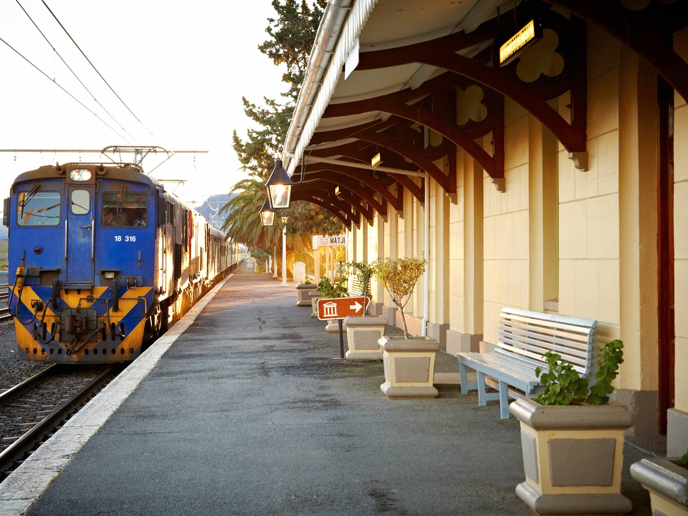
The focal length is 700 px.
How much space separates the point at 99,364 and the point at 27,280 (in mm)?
2287

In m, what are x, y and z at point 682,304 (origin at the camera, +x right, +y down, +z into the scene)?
(2.41, 0.33, 5.01)

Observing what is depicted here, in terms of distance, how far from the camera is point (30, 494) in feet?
14.6

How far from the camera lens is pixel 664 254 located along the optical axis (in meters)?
5.57

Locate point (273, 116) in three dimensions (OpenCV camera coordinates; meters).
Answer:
(-2.46, -4.92, 24.33)

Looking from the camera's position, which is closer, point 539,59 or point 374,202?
point 539,59

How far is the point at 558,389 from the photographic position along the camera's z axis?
426 centimetres

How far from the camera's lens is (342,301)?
9.64 m

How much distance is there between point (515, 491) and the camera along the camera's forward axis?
449cm

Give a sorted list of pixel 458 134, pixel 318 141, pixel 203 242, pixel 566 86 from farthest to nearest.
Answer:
pixel 203 242, pixel 318 141, pixel 458 134, pixel 566 86

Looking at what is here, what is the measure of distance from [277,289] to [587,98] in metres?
27.7

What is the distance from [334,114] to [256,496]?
15.9ft

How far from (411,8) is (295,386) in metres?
4.75

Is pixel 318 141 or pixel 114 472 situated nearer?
pixel 114 472

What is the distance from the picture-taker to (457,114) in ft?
34.8

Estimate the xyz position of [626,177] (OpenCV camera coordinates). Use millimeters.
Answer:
(2323, -660, 5784)

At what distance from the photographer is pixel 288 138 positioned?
9.74 metres

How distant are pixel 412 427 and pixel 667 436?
208 centimetres

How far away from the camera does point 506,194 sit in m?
8.61

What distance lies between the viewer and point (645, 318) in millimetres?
5613

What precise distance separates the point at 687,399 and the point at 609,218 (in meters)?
1.68

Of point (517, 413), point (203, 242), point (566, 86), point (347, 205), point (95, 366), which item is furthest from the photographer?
point (203, 242)

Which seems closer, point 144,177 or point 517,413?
point 517,413
